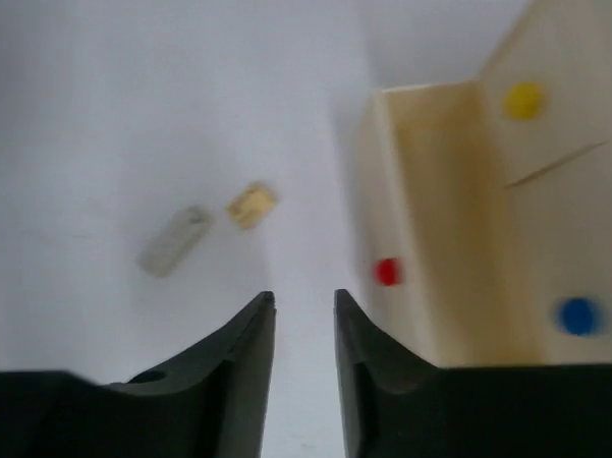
(1) A mislabeled point sits on the small yellow tile located at (x=257, y=201) although it was supposed to mark the yellow knob located at (x=525, y=97). Is the mistake an offset to the left or right?
Solution: left
(2) Would pulling the yellow knob located at (x=525, y=97) to the right bring it closer to the centre of the photo?
Solution: no
(3) If I widen the canvas only on the side opposite where the small yellow tile located at (x=257, y=201) lies relative to the gripper, do I extend the left or right edge?
Solution: right
(4) If a cord tied at the lens exactly reached the yellow knob located at (x=525, y=97), would it be too short for the small yellow tile located at (x=257, y=201)?
Solution: yes
